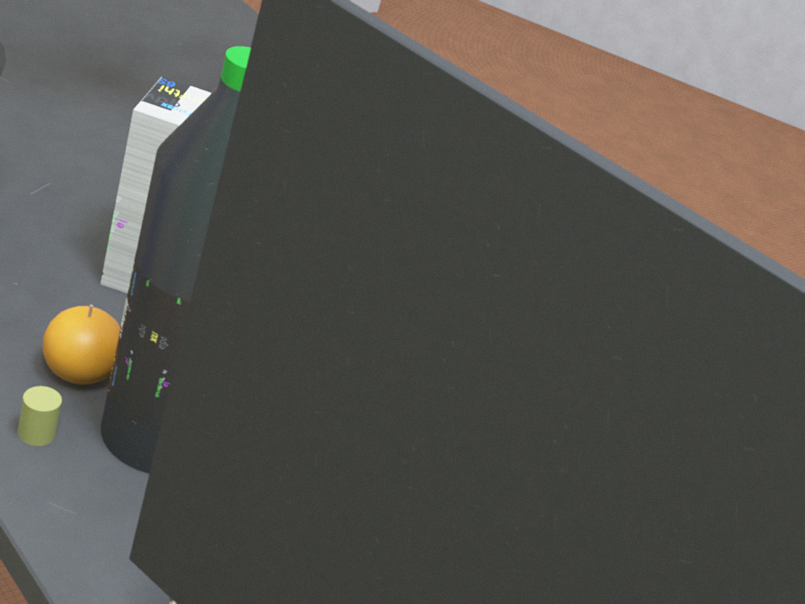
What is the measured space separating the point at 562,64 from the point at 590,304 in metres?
3.704

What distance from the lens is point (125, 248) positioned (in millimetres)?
1067

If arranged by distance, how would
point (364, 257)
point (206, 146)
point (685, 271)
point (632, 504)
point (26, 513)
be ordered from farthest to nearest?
1. point (26, 513)
2. point (206, 146)
3. point (364, 257)
4. point (632, 504)
5. point (685, 271)

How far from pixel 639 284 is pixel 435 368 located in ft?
0.354

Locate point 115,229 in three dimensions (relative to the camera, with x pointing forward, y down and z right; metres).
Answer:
(1.059, -0.059, -0.233)

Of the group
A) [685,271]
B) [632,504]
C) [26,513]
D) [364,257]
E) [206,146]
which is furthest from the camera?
[26,513]

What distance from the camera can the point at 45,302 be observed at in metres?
1.052

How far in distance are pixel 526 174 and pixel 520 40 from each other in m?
3.765

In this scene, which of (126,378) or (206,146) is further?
(126,378)

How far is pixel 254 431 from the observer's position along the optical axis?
625mm

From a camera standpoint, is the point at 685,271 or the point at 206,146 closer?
the point at 685,271

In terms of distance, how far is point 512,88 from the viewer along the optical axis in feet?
12.546

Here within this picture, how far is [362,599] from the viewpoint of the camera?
0.612 meters

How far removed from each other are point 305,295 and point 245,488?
12.1 cm

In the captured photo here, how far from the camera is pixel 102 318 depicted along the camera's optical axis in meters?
0.968

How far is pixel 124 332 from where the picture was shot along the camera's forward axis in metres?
0.888

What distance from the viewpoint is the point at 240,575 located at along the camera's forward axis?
0.666 meters

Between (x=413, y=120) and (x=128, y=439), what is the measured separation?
482 mm

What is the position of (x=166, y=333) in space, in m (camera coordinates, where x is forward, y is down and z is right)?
(0.860, 0.021, -0.156)

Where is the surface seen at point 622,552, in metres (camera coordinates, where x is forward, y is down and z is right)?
(0.509, 0.098, 0.086)

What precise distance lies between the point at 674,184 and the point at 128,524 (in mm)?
2916

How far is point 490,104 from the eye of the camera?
0.485 m
